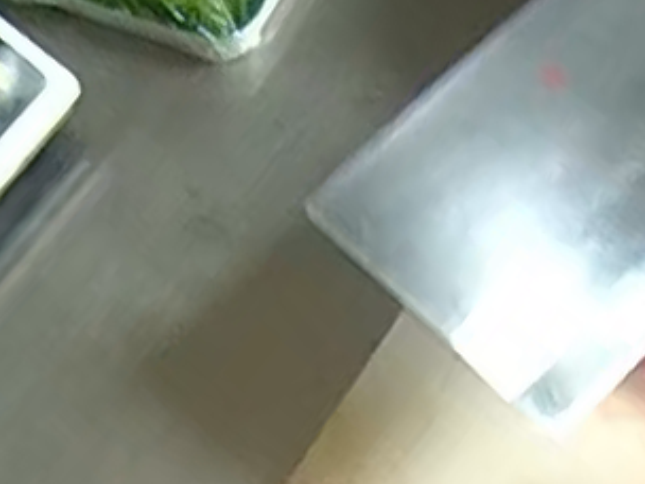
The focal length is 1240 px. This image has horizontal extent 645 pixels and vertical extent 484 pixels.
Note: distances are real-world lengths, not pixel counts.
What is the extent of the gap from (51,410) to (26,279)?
65 millimetres

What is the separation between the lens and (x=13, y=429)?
47.1cm

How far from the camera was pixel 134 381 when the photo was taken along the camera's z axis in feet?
1.573

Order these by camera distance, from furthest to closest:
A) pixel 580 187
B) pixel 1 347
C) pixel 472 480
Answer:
pixel 1 347 → pixel 472 480 → pixel 580 187

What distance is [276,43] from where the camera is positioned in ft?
1.881

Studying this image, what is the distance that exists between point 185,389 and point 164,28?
6.30 inches

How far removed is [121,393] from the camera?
477mm

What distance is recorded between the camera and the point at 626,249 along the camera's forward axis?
376 mm

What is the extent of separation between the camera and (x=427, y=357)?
0.463m

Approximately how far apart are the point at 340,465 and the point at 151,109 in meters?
0.186

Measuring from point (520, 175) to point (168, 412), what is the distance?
0.170 metres

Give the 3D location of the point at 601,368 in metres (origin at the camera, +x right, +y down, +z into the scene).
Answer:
(0.078, 0.035, 0.358)

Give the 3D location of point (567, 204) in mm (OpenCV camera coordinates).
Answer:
(73, -11, 381)

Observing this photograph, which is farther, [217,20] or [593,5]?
[217,20]

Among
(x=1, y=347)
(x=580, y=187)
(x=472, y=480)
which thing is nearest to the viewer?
(x=580, y=187)

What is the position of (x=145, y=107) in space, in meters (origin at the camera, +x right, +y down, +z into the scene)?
(-0.078, -0.059, 0.541)

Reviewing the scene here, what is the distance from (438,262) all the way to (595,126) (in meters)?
0.072

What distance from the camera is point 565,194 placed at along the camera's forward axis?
383 millimetres

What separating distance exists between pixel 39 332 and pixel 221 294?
78 millimetres

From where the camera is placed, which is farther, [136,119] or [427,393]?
[136,119]

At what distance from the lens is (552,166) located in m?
0.387

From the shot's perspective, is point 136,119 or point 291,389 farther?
point 136,119

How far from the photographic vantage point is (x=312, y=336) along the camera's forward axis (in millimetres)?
474
